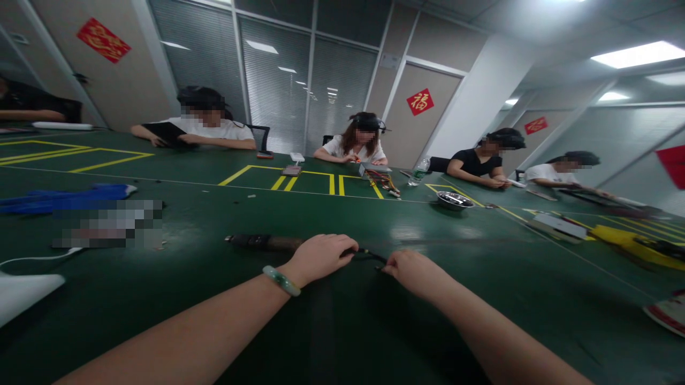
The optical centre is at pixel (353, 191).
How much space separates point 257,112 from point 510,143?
3.37 metres

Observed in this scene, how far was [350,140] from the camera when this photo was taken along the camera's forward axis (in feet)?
3.66

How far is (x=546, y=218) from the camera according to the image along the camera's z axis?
0.73 meters

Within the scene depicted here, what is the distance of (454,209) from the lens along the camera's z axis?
72.9 centimetres

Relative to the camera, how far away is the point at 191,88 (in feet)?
3.06

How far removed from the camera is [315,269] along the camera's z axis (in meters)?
0.27

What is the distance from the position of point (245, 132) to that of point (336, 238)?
4.154 feet

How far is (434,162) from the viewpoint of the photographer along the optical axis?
2442 millimetres

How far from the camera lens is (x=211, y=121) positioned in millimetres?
1062

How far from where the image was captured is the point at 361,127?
3.447 feet

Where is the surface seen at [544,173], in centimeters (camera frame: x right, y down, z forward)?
(209.0, -25.7, 181.1)

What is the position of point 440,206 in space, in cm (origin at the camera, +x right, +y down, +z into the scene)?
(38.2, 9.1, 73.7)

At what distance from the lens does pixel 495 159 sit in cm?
138.7

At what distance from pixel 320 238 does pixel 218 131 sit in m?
1.32

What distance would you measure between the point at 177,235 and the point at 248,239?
162 millimetres

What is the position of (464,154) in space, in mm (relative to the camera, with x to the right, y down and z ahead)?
(893, -398, 1345)

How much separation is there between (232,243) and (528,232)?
1.04 metres

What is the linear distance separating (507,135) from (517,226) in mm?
941
